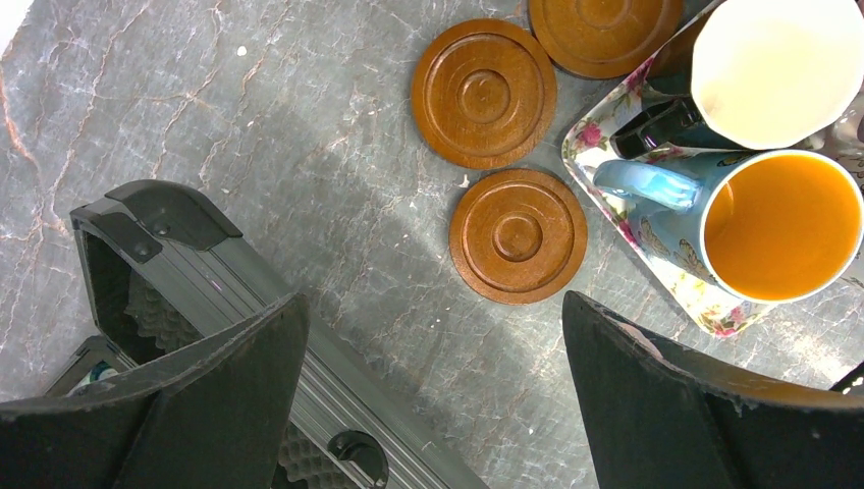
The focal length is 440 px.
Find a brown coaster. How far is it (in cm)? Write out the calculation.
Position in the image: (517, 224)
Edge pixels: (449, 236), (586, 236)
Size in pixels = 586 - 449 = 137 px
Physical size ≈ 10.8 cm
Depth = focal length * physical size / size in pixels = 440 * 10.8 / 137 = 34.7 cm
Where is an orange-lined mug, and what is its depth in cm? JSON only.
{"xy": [748, 216], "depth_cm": 31.0}
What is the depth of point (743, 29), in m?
0.219
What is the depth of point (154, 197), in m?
0.196
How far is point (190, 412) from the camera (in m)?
0.078
